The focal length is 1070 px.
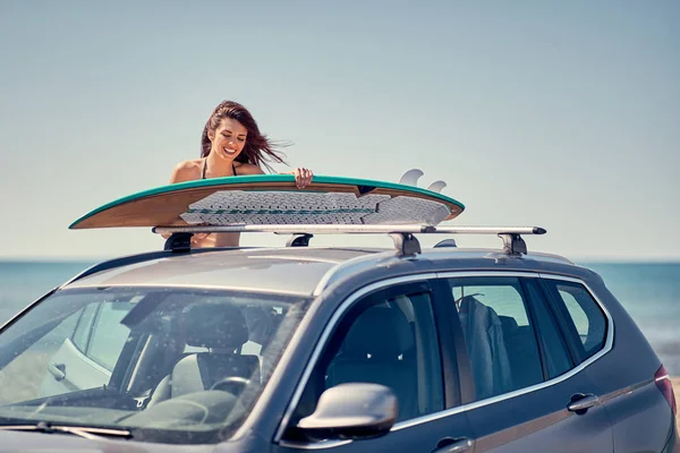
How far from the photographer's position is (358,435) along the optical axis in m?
3.19

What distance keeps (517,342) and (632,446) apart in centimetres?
82

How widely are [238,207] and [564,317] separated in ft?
5.40

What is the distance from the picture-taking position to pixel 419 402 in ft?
12.6

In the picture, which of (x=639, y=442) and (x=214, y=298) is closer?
(x=214, y=298)

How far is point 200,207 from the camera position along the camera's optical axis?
5082mm

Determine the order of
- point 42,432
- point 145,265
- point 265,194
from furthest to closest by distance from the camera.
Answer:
point 265,194 → point 145,265 → point 42,432

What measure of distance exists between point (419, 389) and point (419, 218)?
2.13 meters

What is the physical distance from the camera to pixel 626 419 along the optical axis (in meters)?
4.84

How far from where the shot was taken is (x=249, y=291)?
3.68m

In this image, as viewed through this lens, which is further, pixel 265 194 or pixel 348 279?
pixel 265 194

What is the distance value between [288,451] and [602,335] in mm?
2381

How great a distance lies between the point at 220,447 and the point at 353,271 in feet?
2.99

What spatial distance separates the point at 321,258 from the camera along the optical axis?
3984 mm

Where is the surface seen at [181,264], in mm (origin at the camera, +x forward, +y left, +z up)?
(4141, 613, -147)

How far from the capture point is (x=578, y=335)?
4867mm

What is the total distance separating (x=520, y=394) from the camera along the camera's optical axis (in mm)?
4305

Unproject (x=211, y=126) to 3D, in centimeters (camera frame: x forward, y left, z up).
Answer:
(738, 89, 69)

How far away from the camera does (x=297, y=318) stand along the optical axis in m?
3.48

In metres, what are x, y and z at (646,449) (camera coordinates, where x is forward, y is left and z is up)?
(4.97, -1.43, -1.04)

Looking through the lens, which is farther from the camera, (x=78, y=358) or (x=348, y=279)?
(x=78, y=358)

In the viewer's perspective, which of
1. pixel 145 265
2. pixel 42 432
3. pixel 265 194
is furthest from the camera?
pixel 265 194

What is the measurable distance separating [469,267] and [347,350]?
0.94 meters
